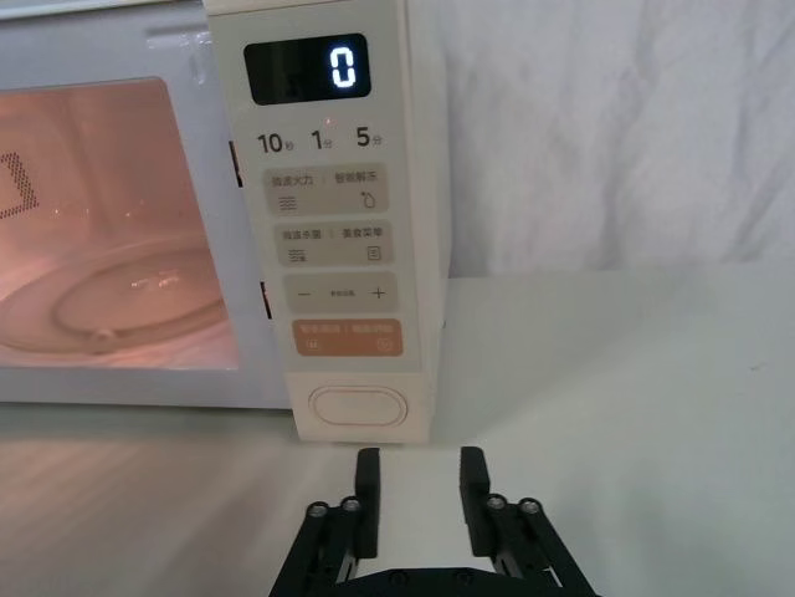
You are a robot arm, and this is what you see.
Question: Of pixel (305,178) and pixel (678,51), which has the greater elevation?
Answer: It's pixel (678,51).

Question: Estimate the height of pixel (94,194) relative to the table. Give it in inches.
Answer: It's 4.3 inches up.

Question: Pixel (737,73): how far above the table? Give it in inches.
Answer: Its height is 7.0 inches.

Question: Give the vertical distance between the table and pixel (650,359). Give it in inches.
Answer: It's 0.0 inches up.

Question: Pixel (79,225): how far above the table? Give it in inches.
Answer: It's 3.2 inches up.

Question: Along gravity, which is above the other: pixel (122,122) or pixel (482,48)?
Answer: It's pixel (482,48).

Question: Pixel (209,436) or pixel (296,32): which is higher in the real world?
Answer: Pixel (296,32) is higher.

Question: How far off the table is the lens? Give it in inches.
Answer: The camera is at 8.6 inches.

